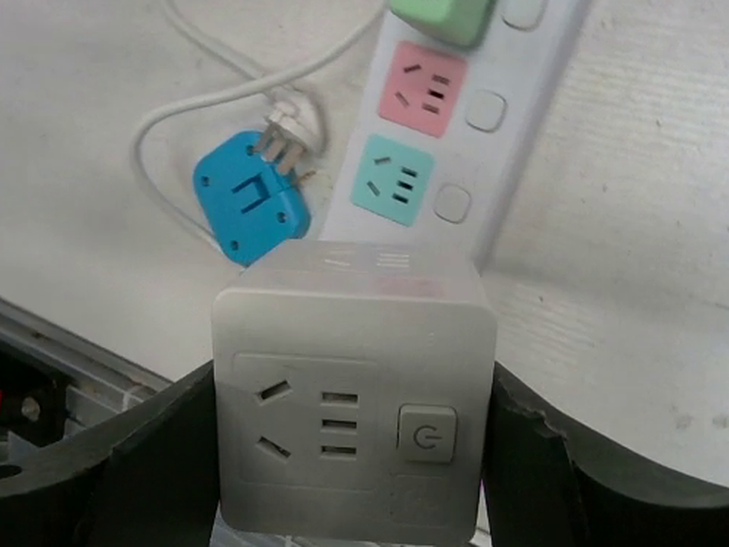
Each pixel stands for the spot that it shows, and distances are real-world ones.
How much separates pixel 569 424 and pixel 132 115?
35.0cm

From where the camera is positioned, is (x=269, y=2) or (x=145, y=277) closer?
(x=269, y=2)

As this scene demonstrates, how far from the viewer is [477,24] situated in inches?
8.93

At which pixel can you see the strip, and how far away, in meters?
[556, 8], 0.230 meters

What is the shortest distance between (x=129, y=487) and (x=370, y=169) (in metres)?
0.208

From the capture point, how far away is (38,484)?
0.070 m

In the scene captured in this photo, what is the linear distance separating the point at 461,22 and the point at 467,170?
0.062 meters

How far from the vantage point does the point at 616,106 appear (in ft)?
0.826

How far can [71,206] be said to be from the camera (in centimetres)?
40.6

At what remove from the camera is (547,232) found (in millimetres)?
272

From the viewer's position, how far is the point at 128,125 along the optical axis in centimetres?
37.3

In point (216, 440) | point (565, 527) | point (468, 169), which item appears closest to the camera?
point (565, 527)

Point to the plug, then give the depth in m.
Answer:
[348, 389], 0.118 m

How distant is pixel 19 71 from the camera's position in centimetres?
40.7

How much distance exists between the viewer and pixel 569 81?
0.848ft

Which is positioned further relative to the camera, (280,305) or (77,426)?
(77,426)

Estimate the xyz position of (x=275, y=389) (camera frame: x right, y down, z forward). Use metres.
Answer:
(-0.019, 0.024, 0.120)

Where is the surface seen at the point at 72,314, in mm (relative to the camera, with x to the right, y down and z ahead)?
(-214, 30, 423)

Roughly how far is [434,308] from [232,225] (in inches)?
9.27
